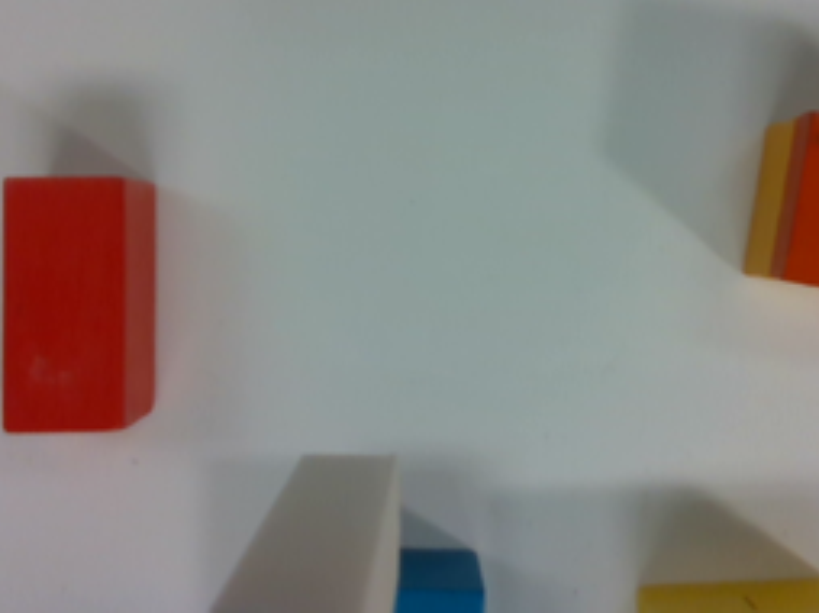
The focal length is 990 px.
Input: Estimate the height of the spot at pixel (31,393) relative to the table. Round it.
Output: 3 centimeters.
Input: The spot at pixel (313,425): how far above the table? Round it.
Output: 0 centimeters.
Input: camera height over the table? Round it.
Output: 26 centimeters.
